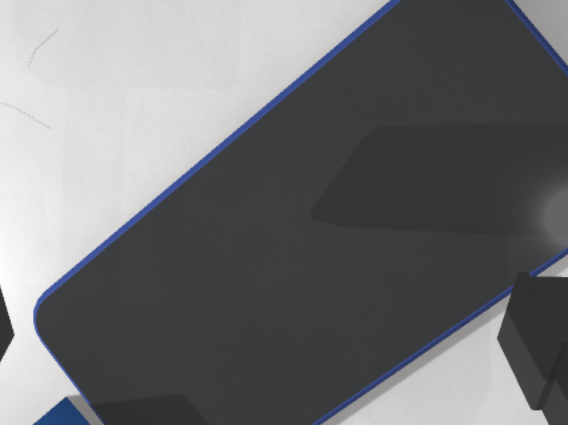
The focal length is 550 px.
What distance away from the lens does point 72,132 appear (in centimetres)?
15.5

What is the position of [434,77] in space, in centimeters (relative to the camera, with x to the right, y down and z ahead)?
(3.6, -3.2, 12.9)

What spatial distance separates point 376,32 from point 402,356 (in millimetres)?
80

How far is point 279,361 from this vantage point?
146 millimetres

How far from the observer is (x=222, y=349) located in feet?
0.484

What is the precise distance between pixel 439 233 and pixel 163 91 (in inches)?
3.24

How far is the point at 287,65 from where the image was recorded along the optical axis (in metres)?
0.143

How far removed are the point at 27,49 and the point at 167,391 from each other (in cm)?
10.4

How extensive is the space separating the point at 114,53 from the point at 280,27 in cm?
4.8

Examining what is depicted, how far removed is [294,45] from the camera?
0.142 meters

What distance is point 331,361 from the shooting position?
0.470 ft

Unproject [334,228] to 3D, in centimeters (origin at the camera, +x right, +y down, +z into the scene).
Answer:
(1.3, 0.4, 13.8)

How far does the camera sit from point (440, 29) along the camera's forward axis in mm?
128

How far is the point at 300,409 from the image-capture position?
5.76 inches
